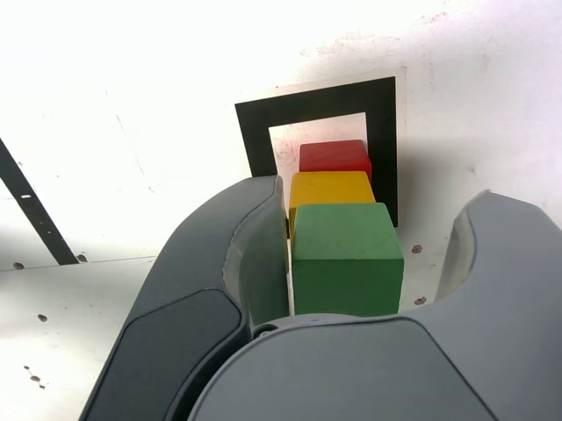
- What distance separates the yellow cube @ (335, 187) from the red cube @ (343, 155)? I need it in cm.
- The segment joining the yellow cube @ (335, 187) and the red cube @ (343, 155) has a length of 3.9 centimetres.
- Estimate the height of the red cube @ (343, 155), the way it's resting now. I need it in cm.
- The red cube @ (343, 155) rises 4.1 centimetres from the table.
